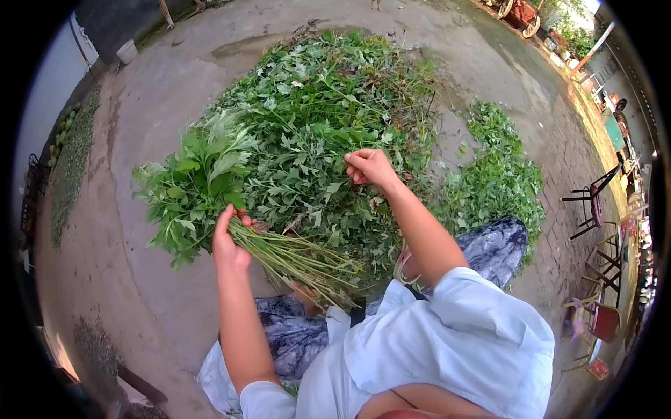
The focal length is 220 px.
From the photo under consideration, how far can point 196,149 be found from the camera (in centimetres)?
25.7

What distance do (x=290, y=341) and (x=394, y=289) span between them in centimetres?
23.6

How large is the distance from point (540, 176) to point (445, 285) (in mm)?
1316

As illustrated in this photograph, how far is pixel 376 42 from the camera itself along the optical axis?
628 mm

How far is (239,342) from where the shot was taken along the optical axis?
268mm

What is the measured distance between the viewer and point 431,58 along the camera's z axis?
1.101 meters

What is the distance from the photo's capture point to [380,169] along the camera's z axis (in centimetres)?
39.2

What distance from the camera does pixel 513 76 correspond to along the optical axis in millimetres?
1146

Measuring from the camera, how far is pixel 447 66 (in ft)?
3.589

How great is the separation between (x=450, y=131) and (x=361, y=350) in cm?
107.0

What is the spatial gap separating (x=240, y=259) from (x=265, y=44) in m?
1.373

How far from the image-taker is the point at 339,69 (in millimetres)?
536

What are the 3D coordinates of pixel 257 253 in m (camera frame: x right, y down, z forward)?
(-0.133, 0.079, 0.322)

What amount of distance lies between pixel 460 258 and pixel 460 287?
8.8 cm

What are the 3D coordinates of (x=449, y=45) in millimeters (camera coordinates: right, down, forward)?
(837, -1217, 1141)

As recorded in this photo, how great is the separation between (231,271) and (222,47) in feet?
5.253

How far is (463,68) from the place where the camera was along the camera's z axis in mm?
1099

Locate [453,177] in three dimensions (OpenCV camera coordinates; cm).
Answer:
(50.4, -11.9, 85.4)
